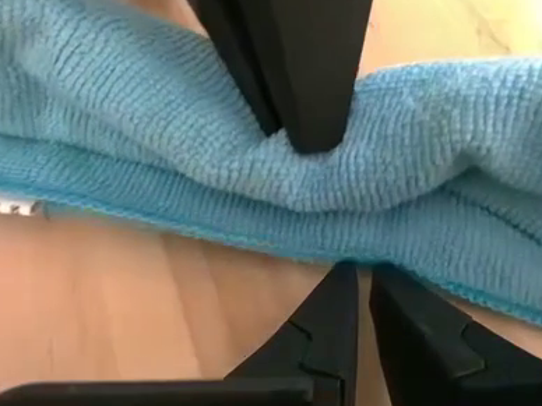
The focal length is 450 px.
- point x=28, y=208 vs point x=503, y=152 nearer: point x=503, y=152
- estimated 3D distance, point x=261, y=334 to point x=28, y=208: 6.9 centimeters
- point x=261, y=334 vs point x=287, y=331 depth delta: 3.6 centimeters
